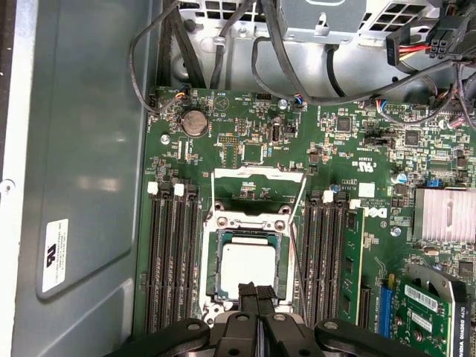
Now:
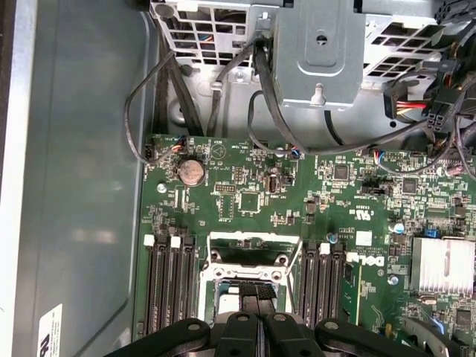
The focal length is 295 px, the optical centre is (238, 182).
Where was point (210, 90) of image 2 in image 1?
[213, 46]
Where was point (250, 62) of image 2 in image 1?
[253, 14]
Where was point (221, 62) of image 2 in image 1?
[224, 14]
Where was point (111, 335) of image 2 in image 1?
[114, 277]
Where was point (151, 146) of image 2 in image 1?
[155, 96]
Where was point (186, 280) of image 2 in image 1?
[189, 230]
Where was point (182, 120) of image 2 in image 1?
[185, 76]
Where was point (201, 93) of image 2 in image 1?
[204, 49]
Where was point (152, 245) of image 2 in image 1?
[155, 193]
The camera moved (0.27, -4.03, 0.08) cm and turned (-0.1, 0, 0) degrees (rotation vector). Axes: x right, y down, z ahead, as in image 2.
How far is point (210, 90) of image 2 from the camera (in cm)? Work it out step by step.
In image 1: (213, 46)
Lens distortion: small
Corrected for the turn = (213, 46) rotated by (0.1, 0, 0) degrees = (213, 45)
Parallax in y = 45 − 90 = -45 px
Pixels from centre = 45 − 182 = -137 px
Depth = (focal length × move down − pixels from centre × move ahead) ÷ parallax = (295 × (-4.03) − (-137) × 0.08) ÷ (-45) = (-1188.85 − (-10.96)) ÷ (-45) = -1177.89 ÷ (-45) = 26.2 cm
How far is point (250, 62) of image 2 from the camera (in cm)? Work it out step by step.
In image 1: (253, 14)
Lens distortion: small
Corrected for the turn = (253, 14) rotated by (0.1, 0, 0) degrees = (253, 13)
Parallax in y = 13 − 62 = -49 px
Pixels from centre = 13 − 182 = -169 px
Depth = (focal length × move down − pixels from centre × move ahead) ÷ parallax = (295 × (-4.03) − (-169) × 0.08) ÷ (-49) = (-1188.85 − (-13.52)) ÷ (-49) = -1175.33 ÷ (-49) = 24.0 cm
